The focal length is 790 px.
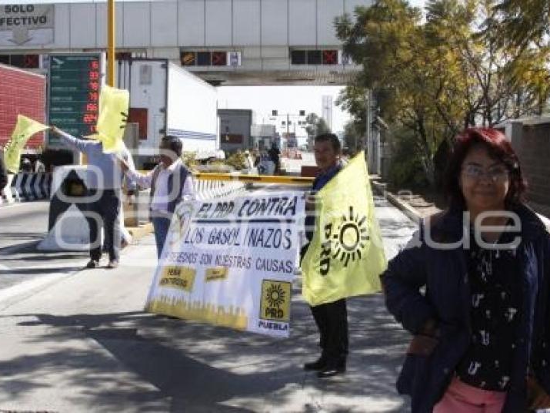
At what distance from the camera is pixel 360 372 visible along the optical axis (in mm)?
5729

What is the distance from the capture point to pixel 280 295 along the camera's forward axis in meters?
5.66

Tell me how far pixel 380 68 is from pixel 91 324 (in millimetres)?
19930

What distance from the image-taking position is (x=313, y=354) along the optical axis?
622cm

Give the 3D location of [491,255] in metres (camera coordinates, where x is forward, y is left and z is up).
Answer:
(2.73, -0.75, -0.17)

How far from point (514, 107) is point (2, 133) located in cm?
1581

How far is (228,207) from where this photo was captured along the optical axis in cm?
655

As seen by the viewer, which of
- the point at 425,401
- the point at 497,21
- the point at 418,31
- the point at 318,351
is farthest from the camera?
the point at 418,31

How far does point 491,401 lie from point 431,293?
0.42m

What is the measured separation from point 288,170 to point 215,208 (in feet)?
146

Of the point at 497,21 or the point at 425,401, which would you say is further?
the point at 497,21

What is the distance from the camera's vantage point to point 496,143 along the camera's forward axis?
2.75m

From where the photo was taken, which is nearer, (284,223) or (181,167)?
(284,223)

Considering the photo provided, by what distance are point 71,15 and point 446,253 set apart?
142 feet

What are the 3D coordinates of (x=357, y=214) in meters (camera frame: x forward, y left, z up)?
(5.47, -0.57, -0.06)

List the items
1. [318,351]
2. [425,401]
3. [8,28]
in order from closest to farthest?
[425,401] < [318,351] < [8,28]

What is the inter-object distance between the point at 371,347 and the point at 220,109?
61.6 metres

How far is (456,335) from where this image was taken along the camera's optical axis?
8.95 ft

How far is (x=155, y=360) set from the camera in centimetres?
595

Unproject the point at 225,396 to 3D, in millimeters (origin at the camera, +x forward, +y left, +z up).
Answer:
(5143, 326, -1236)

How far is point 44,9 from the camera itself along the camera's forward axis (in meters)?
43.1

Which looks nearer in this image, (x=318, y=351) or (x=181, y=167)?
(x=318, y=351)

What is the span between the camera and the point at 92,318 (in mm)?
7365
